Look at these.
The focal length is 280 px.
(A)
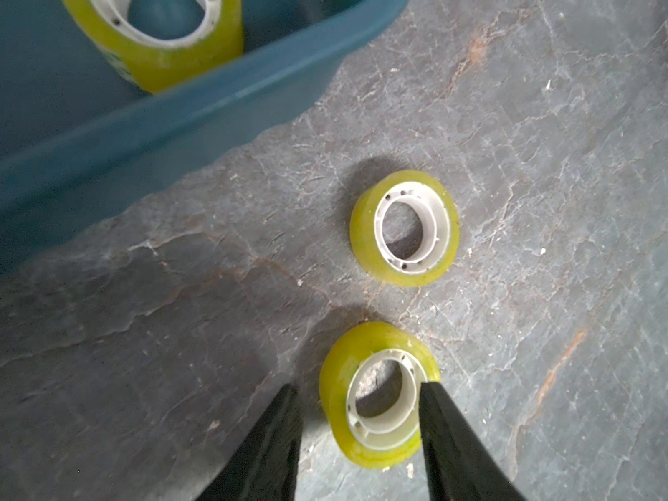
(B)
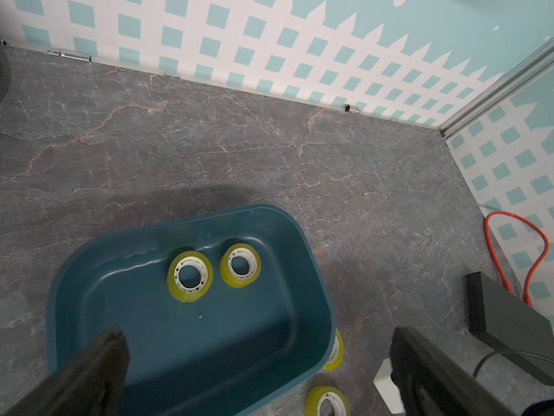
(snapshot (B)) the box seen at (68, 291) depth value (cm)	22.4
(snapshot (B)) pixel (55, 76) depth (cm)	33.1
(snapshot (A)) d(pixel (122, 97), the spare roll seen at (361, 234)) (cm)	9.5
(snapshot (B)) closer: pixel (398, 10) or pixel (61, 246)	pixel (61, 246)
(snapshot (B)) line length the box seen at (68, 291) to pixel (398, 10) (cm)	57.2
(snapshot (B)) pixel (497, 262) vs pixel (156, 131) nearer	pixel (156, 131)
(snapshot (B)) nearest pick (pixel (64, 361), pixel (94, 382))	pixel (94, 382)
